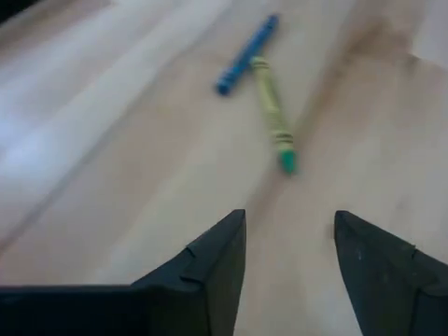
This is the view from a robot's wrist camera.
Measured sideways from the fingers, the position of the blue crayon is 34mm left.
Along the tool axis, the blue crayon sits beyond the tool tip by 112mm.
To line the gripper up with the blue crayon in its own frame, it must move 44mm up.
